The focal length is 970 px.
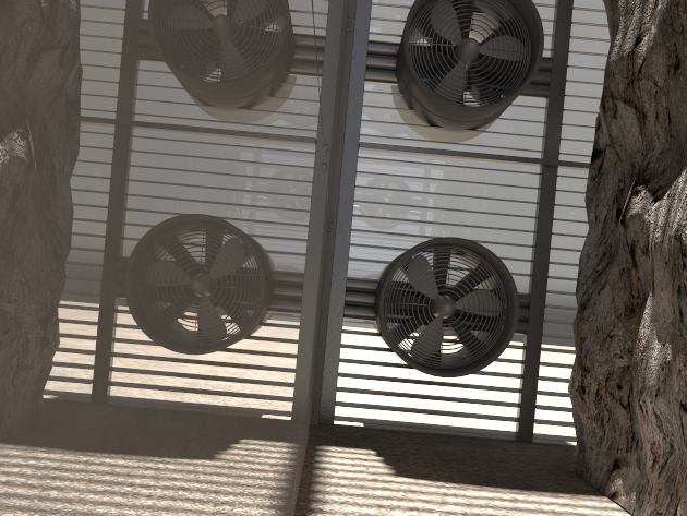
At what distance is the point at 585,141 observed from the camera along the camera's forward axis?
12.4 meters

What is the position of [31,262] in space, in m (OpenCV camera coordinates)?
(-0.15, 0.00, 0.47)

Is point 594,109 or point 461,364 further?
point 594,109

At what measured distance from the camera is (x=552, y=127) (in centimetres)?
1244

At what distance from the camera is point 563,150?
41.3 ft

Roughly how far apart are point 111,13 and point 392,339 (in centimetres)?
1048

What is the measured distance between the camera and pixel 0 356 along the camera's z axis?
1.43 feet

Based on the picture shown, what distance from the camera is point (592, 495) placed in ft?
29.5

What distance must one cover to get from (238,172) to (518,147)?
11566 millimetres

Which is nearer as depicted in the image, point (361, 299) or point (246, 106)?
point (246, 106)

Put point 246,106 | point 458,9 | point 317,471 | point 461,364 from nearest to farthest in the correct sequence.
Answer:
point 246,106, point 317,471, point 461,364, point 458,9

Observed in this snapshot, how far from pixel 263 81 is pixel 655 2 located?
826 centimetres

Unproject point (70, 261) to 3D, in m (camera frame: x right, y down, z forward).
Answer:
(-0.15, 0.00, 0.54)

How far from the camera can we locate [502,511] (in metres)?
7.93

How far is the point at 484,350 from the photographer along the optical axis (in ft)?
37.2

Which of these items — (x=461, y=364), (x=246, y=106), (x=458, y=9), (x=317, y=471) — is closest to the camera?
(x=246, y=106)

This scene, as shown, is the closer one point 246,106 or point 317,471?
point 246,106

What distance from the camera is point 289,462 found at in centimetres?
461

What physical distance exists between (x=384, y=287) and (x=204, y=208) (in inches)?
393

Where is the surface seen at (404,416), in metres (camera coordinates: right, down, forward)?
(0.78, 2.05, 12.43)

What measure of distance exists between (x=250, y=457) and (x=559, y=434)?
36.1 ft

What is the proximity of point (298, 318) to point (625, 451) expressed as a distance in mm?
5865

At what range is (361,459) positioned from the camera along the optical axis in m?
9.84
